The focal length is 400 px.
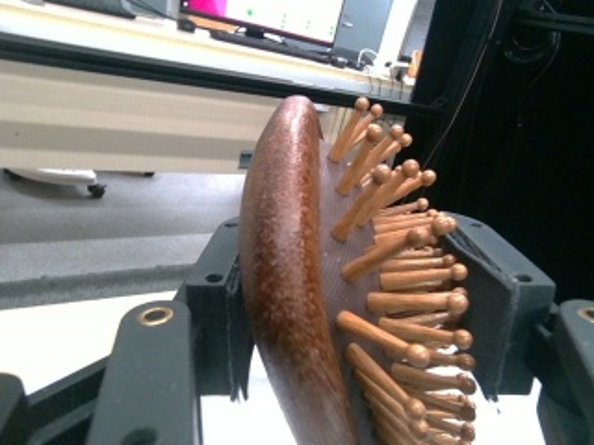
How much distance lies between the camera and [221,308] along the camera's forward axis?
0.078m

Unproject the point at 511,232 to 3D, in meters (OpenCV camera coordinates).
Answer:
(0.721, 0.034, 1.330)

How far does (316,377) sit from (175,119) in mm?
1276

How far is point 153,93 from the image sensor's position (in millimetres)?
1166

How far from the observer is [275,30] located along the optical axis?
1519 millimetres

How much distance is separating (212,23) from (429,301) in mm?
1556

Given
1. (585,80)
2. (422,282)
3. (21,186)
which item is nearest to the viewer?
(422,282)

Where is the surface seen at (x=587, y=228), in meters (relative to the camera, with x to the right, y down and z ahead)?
(0.847, 0.019, 1.145)

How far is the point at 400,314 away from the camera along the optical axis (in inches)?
3.52

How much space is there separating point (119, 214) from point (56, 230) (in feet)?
0.791

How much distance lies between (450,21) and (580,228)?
722 millimetres

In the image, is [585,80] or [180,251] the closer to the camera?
[585,80]

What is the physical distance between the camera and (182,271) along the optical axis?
1.379m

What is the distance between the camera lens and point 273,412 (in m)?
0.274

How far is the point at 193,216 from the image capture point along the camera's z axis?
1722 mm

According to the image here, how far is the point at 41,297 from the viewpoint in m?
1.142

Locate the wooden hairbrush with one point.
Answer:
(322, 279)

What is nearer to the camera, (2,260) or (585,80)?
(585,80)
